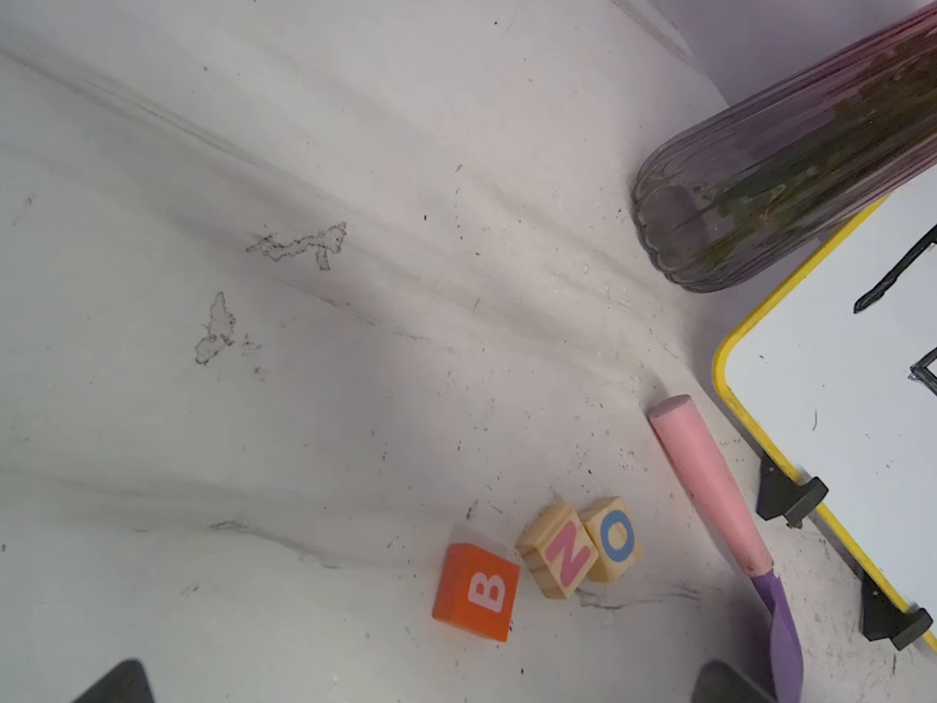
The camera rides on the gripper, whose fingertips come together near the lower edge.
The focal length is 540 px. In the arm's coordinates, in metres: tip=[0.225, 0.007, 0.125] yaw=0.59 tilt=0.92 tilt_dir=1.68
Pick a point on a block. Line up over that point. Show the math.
Block: at (476, 592)
Spot straight below the gripper: (263, 635)
Offset right in the image ≈ 0.081 m
Offset up in the image ≈ 0.012 m
Image right, in the arm's axes = (cos(yaw), sin(yaw)) = (cos(0.59), sin(0.59)) = (0.831, 0.556)
Image up, in the arm's axes = (-sin(yaw), cos(yaw)) = (-0.556, 0.831)
Move = offset right · image right + offset up · image up = 0.081 · (0.831, 0.556) + 0.012 · (-0.556, 0.831) = (0.061, 0.055) m
Target = tip + move = (0.225, 0.007) + (0.061, 0.055) = (0.286, 0.062) m
Distance to move = √(0.061² + 0.055²) = 0.082 m
Lined up already (within 0.02 m)? 0.082 ≥ 0.02, so no
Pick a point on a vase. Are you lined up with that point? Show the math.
Vase: at (903, 119)
Spot straight below the gripper: (263, 635)
Offset right in the image ≈ 0.254 m
Offset up in the image ≈ 0.214 m
Image right, in the arm's axes = (cos(yaw), sin(yaw)) = (cos(0.59), sin(0.59)) = (0.831, 0.556)
Image up, in the arm's axes = (-sin(yaw), cos(yaw)) = (-0.556, 0.831)
Move = offset right · image right + offset up · image up = 0.254 · (0.831, 0.556) + 0.214 · (-0.556, 0.831) = (0.092, 0.319) m
Target = tip + move = (0.225, 0.007) + (0.092, 0.319) = (0.317, 0.326) m
Distance to move = √(0.092² + 0.319²) = 0.332 m
Lined up (within 0.02 m)? 0.332 ≥ 0.02, so no
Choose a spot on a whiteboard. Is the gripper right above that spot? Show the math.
Whiteboard: at (908, 392)
Spot straight below the gripper: (263, 635)
Offset right in the image ≈ 0.375 m
Offset up in the image ≈ 0.120 m
Image right, in the arm's axes = (cos(yaw), sin(yaw)) = (cos(0.59), sin(0.59)) = (0.831, 0.556)
Image up, in the arm's axes = (-sin(yaw), cos(yaw)) = (-0.556, 0.831)
Move = offset right · image right + offset up · image up = 0.375 · (0.831, 0.556) + 0.120 · (-0.556, 0.831) = (0.245, 0.308) m
Target = tip + move = (0.225, 0.007) + (0.245, 0.308) = (0.470, 0.315) m
Distance to move = √(0.245² + 0.308²) = 0.394 m
Lined up (within 0.02 m)? 0.394 ≥ 0.02, so no
